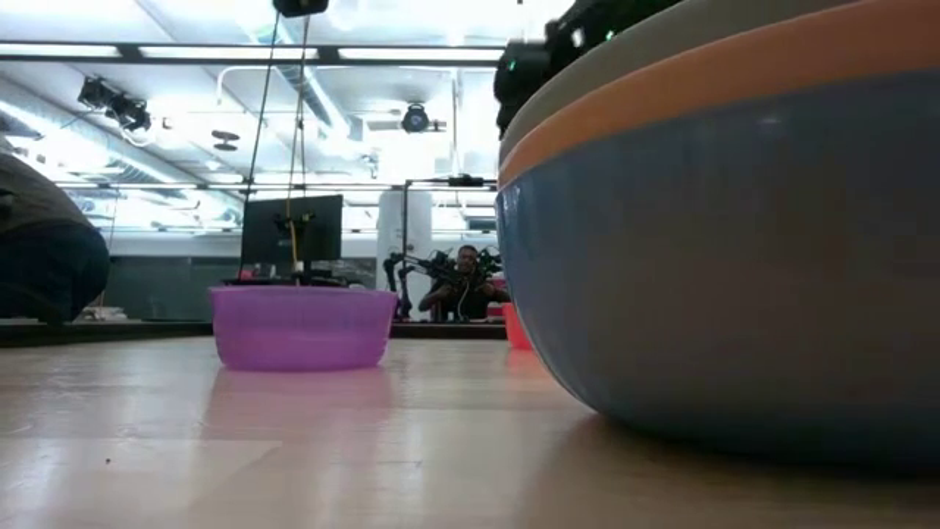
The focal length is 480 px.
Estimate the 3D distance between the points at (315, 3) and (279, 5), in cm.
5.1
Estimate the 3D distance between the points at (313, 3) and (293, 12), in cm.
3.6
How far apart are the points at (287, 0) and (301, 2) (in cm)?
2.7
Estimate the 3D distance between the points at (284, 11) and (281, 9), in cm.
0.4
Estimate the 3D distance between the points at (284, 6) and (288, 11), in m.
0.008
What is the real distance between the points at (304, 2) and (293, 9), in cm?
1.6
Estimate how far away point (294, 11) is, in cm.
50.9
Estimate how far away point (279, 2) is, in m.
0.49
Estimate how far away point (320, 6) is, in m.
0.53
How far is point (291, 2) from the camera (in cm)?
51.2
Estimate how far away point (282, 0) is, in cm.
48.7
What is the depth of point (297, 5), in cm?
51.3
